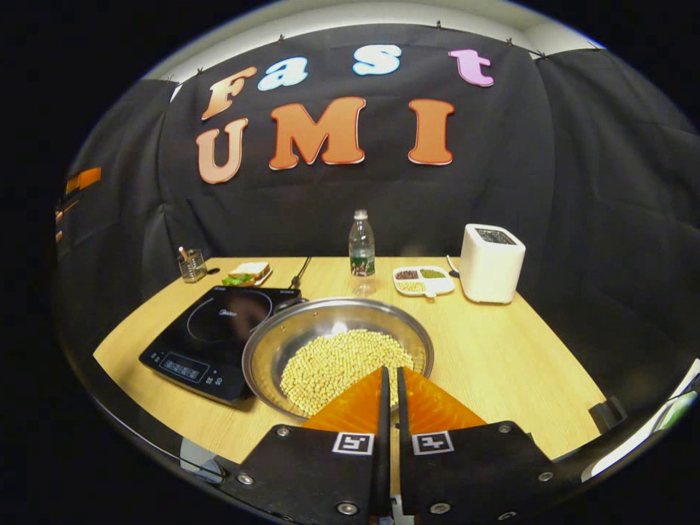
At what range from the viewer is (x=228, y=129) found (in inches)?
29.07

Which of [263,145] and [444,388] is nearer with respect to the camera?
[444,388]

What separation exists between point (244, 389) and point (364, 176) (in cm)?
79.6

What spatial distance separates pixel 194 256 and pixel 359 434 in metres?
0.85

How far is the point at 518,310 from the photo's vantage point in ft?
1.43

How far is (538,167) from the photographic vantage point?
63.1 centimetres

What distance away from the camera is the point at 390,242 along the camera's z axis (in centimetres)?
90.0

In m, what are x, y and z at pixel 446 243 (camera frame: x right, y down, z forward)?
(0.388, -0.088, 0.882)

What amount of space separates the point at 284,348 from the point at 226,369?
0.12m

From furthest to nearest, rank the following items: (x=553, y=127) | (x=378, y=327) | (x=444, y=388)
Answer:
(x=553, y=127) > (x=378, y=327) > (x=444, y=388)

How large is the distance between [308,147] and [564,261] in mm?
1108

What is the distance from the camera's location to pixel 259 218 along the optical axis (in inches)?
35.43

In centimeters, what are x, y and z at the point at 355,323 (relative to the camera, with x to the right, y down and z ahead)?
(0.8, 12.9, 42.5)

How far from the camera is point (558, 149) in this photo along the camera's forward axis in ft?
1.78

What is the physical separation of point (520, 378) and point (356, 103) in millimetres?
1007

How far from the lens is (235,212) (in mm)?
899

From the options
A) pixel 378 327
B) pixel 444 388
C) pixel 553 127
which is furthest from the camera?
pixel 553 127

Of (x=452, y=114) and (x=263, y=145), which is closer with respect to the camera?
(x=452, y=114)

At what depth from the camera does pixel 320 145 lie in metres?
0.75

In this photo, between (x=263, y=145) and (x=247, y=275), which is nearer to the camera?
(x=247, y=275)

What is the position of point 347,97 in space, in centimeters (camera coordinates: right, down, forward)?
(-4.6, -69.1, 65.6)

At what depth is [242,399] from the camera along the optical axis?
262 millimetres

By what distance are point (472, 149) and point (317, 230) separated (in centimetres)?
70.5
